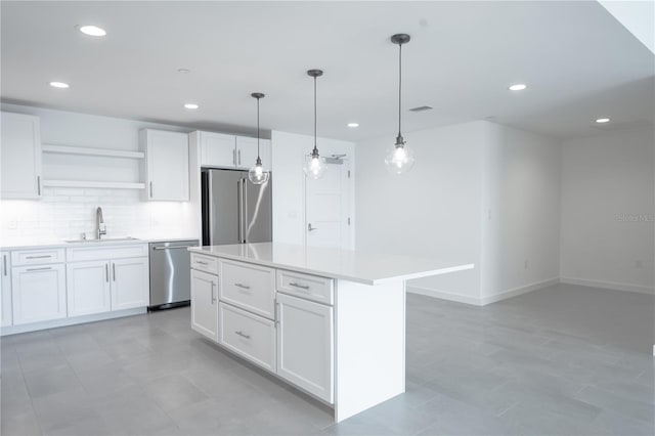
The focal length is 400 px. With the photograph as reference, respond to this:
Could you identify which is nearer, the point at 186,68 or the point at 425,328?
the point at 186,68

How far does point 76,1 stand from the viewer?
2.07 metres

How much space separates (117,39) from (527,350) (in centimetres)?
387

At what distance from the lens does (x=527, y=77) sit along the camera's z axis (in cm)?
331

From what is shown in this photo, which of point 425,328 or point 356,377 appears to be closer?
point 356,377

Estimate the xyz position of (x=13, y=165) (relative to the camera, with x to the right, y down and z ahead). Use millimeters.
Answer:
(-3114, -523, 4004)

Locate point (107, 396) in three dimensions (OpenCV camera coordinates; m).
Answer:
(-1.42, 1.15, 2.61)

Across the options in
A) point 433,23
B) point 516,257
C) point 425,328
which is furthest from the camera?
point 516,257

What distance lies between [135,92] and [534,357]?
165 inches

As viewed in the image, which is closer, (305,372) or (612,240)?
(305,372)

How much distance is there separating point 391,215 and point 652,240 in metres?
3.63

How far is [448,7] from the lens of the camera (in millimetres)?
2145

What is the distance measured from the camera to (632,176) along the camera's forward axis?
19.1 ft

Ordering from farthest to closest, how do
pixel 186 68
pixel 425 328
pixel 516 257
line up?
pixel 516 257
pixel 425 328
pixel 186 68

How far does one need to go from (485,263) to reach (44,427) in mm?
4596

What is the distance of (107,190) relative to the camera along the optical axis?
190 inches

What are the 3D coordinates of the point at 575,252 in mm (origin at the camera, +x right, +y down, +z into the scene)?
(3975, 549, 6461)

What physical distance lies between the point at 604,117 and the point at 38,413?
6087 mm

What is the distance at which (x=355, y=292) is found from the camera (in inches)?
93.8

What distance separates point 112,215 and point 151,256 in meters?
0.77

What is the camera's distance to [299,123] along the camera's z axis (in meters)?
5.21

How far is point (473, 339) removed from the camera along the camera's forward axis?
3.73 m

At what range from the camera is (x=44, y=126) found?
443 centimetres
